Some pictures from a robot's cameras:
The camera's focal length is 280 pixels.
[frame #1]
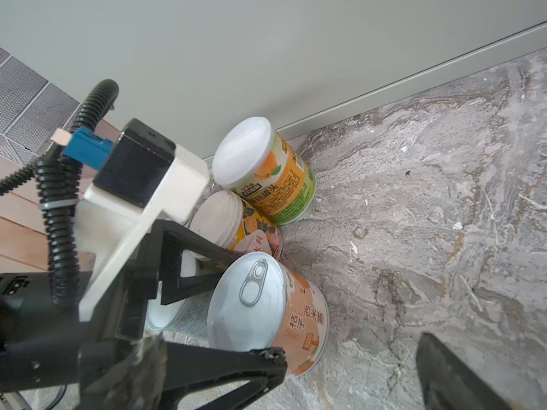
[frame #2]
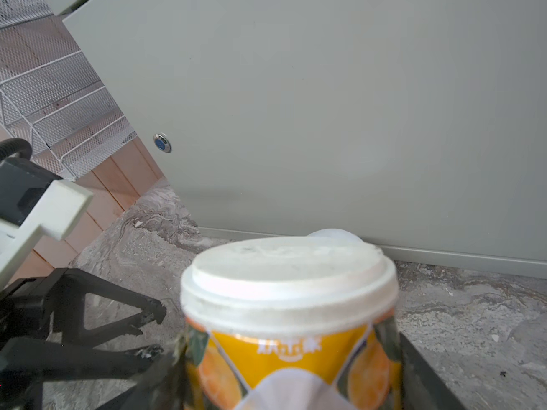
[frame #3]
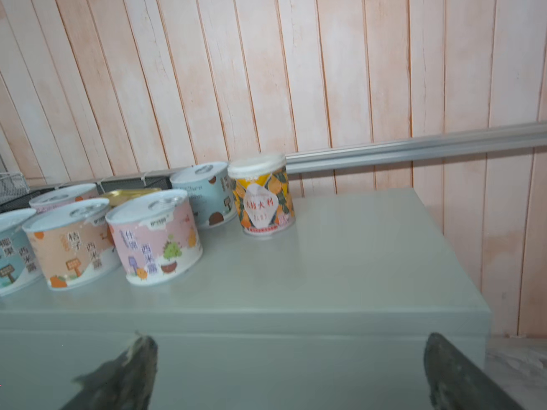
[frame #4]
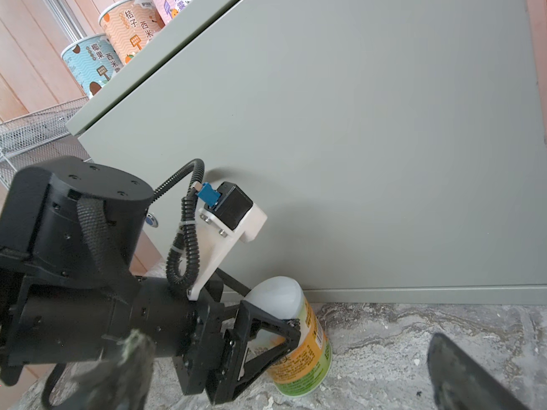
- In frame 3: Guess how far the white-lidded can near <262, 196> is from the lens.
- 29.3 cm
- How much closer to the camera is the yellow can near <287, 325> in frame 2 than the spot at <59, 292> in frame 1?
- 7.8 cm
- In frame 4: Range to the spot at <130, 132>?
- 37.7 cm
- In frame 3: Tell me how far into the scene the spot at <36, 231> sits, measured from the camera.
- 27.0 cm
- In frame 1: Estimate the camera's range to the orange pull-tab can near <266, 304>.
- 19.3 cm
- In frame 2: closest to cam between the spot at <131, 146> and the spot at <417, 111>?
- the spot at <417, 111>
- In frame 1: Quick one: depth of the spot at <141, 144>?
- 13.0 cm
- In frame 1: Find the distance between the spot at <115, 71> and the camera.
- 34.8 cm
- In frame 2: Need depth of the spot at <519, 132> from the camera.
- 18.2 cm
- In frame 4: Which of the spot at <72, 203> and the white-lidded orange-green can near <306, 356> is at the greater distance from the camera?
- the white-lidded orange-green can near <306, 356>
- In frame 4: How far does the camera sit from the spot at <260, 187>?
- 32.3 cm
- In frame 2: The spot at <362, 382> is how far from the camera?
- 6.3 cm
